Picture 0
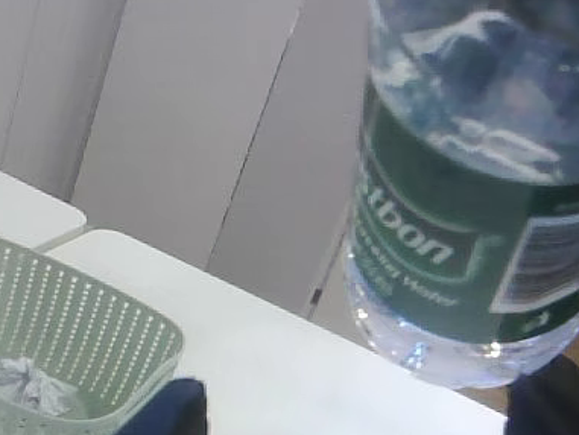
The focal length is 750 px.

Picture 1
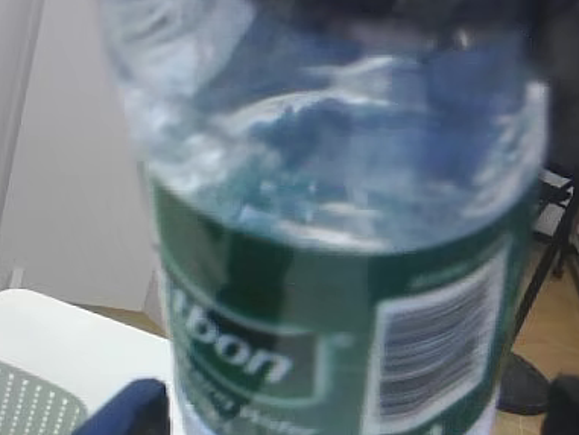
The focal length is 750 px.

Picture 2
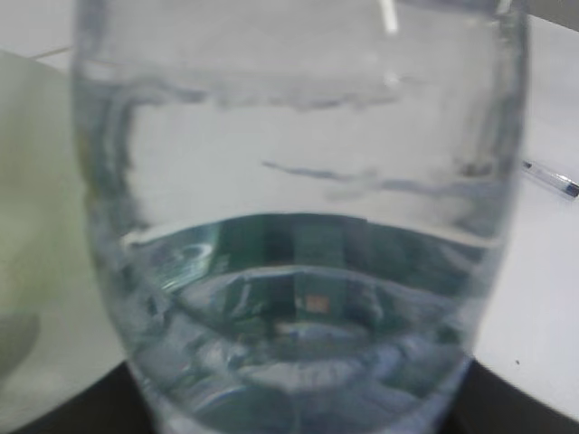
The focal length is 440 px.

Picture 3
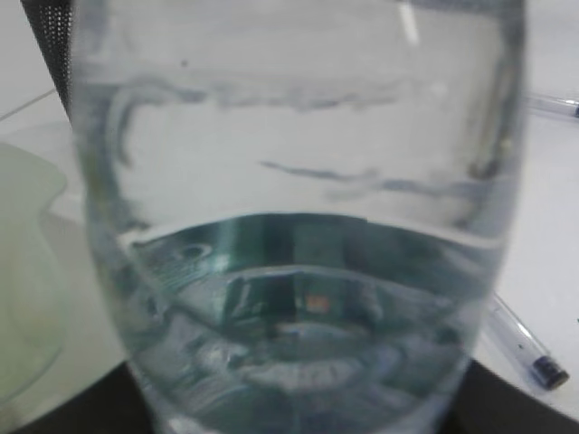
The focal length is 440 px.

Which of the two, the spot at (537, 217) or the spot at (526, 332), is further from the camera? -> the spot at (537, 217)
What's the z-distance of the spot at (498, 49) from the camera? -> 0.38m
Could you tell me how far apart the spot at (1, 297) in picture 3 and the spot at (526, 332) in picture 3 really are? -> 0.21m
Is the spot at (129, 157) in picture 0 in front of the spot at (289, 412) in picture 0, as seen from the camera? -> no
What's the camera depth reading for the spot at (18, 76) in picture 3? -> 0.37m
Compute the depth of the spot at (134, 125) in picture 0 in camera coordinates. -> 1.88m
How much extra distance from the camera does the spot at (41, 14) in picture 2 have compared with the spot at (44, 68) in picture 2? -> 0.16m
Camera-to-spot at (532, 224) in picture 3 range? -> 0.21m
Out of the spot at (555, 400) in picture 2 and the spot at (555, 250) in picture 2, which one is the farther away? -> the spot at (555, 250) in picture 2
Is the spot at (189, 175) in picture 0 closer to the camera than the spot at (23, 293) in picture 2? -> no
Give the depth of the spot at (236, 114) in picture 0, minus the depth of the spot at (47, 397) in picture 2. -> 1.68m
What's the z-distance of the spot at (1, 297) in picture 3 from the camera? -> 0.19m
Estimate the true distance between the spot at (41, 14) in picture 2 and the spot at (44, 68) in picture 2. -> 0.21m
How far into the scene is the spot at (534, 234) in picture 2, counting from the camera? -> 0.28m
